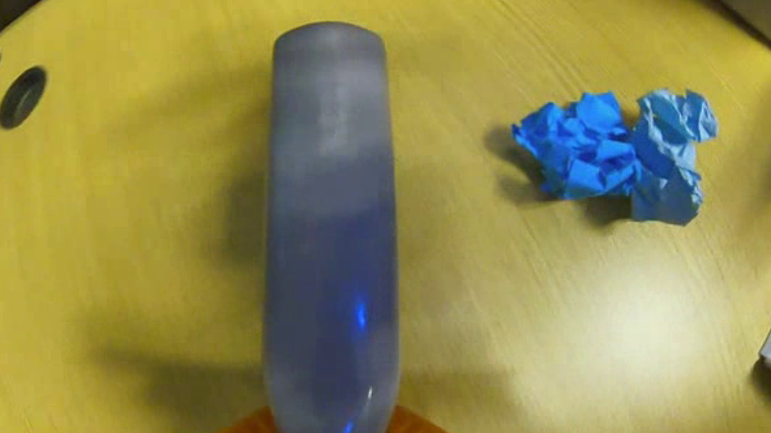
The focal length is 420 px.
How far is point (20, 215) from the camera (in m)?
0.190
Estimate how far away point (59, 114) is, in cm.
20.4
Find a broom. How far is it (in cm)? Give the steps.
Pixel: (332, 234)
Endpoints: (265, 351), (398, 349)
Size in pixels = √((398 - 265)² + (351 - 349)²) = 133 px
Physical size ≈ 3.3 cm
Depth = focal length · physical size / size in pixels = 420 · 3.3 / 133 = 10.4 cm
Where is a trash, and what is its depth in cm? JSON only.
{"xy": [613, 153], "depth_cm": 11.8}
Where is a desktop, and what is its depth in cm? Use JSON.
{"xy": [128, 260], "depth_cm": 16.7}
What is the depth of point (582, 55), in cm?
15.3
